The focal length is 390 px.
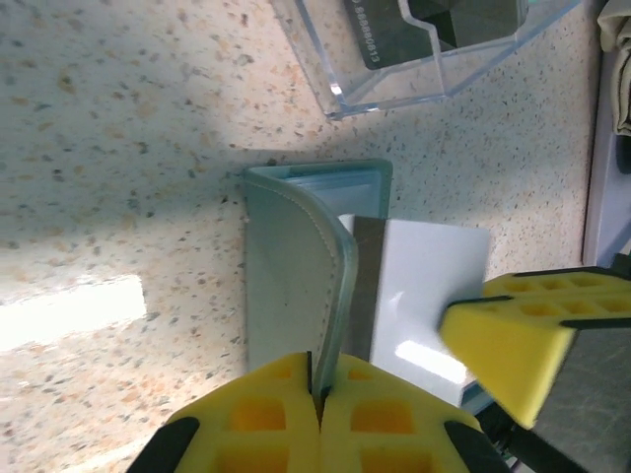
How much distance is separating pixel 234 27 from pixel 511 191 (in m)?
0.217

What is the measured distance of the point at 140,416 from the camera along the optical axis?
14.6 centimetres

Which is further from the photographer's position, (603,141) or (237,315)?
(603,141)

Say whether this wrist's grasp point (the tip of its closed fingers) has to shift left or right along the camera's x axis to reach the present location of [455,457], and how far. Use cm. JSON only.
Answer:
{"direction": "right", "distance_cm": 1.8}

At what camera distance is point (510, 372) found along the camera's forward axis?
0.394ft

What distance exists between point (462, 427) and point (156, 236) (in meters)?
0.107

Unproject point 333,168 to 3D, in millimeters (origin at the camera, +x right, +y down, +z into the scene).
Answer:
(8, -29, 163)

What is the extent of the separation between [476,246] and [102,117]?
0.411 feet

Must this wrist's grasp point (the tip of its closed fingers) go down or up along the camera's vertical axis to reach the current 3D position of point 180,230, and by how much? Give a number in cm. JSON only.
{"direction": "up", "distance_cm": 3.6}

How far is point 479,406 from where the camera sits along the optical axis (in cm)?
35.2

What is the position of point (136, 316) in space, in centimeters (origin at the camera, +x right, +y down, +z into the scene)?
(-6.2, 2.8, 13.3)

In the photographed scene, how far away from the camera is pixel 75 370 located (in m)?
0.126

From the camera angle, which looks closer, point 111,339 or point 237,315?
point 111,339

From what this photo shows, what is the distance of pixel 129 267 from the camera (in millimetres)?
126

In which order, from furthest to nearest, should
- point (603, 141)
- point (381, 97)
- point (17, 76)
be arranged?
point (603, 141) → point (381, 97) → point (17, 76)

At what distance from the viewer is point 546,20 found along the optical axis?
0.721 feet

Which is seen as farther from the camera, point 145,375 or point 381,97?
point 381,97

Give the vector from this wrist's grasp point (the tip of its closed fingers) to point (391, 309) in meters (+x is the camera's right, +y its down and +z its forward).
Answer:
(0.025, -0.008, 0.041)

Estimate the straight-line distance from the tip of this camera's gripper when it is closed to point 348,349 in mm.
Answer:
52

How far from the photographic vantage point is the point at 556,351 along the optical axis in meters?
0.111

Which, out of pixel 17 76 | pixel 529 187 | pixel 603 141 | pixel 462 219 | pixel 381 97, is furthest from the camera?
pixel 603 141

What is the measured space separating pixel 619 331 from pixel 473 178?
0.138 m

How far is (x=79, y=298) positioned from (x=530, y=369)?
0.142 m

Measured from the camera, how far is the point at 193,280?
0.142 metres

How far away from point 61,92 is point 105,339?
79 mm

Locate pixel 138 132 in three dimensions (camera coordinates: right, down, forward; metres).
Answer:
(-0.054, -0.031, 0.116)

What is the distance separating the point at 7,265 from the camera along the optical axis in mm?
106
